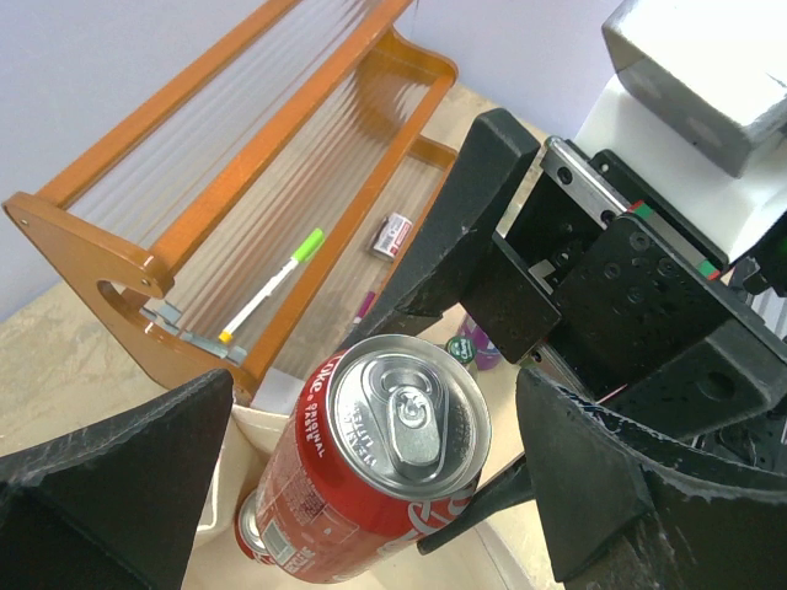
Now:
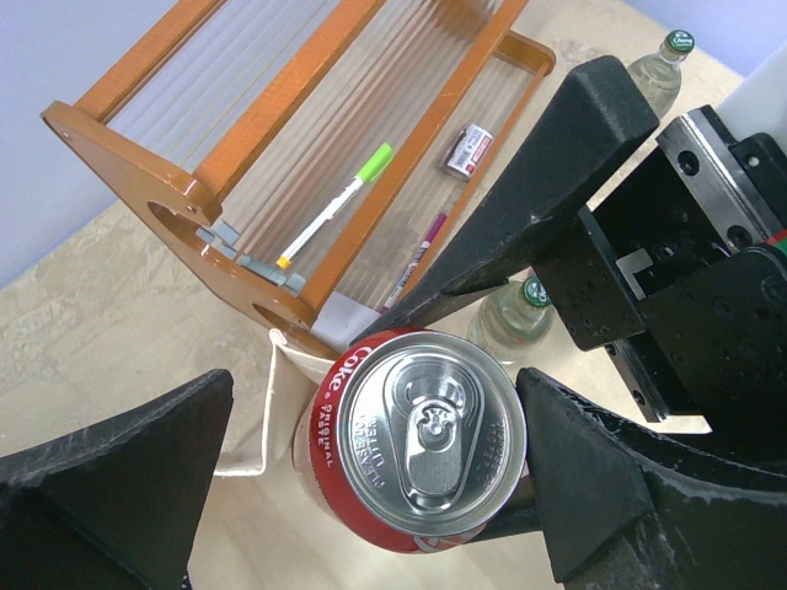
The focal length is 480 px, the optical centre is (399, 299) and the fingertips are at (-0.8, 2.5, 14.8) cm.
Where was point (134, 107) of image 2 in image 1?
[91, 198]
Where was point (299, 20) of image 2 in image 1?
[241, 127]
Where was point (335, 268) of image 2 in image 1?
[275, 339]
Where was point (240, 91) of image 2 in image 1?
[190, 184]
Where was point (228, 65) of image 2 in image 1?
[178, 163]
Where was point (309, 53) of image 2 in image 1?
[251, 152]
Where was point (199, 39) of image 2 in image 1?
[152, 142]
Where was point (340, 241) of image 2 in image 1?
[278, 316]
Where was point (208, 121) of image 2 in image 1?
[161, 208]
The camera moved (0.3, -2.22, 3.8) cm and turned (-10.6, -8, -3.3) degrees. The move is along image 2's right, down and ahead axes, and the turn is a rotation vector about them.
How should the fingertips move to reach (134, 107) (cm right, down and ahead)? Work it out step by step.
Match in image 1: (91, 198)
Lens distortion: small
With the camera's turn undone = (91, 198) rotated by (10.6, 8, 3.3) degrees = (172, 96)
Parallax in x = 172 - 134 = 38 px
Pixels from centre = 172 - 399 = -227 px
Depth = (focal length * move right - pixels from centre * move ahead) / parallax = (480 * 0.3 - (-227) * 3.8) / 38 = (144 - (-862.6)) / 38 = 1006.6 / 38 = 26.5 cm
Right of the camera ≈ -14.8 cm
Down from the camera ≈ -10.8 cm
From the fingertips = (right, down, depth) - fingertips = (-14.8, -10.8, 26.5) - (-0.8, 2.5, 14.8) = (-14.0, -13.3, 11.7) cm
If I closed now, would that point be between the fingertips? no
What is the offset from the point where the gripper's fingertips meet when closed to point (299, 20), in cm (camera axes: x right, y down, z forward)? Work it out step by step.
Match in image 1: (241, 127)
Lens distortion: small
With the camera's turn undone = (241, 127) rotated by (10.6, 8, 3.3) degrees = (315, 19)
Parallax in x = 315 - 299 = 16 px
Pixels from centre = 315 - 399 = -84 px
Depth = (focal length * move right - pixels from centre * move ahead) / parallax = (480 * 0.3 - (-84) * 3.8) / 16 = (144 - (-319.2)) / 16 = 463.2 / 16 = 28.9 cm
Right of the camera ≈ -6.1 cm
Down from the camera ≈ -17.0 cm
From the fingertips = (right, down, depth) - fingertips = (-6.1, -17.0, 28.9) - (-0.8, 2.5, 14.8) = (-5.3, -19.5, 14.1) cm
If I closed now, would that point be between the fingertips? no
